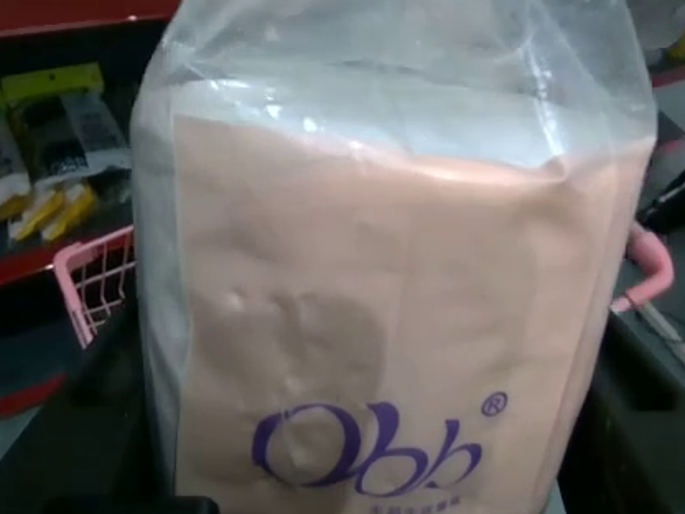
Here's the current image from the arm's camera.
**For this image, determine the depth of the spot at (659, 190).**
roughly 208.5 centimetres

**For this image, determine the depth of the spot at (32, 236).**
roughly 81.4 centimetres

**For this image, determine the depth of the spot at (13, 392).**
roughly 104.8 centimetres

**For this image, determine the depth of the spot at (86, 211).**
roughly 83.0 centimetres

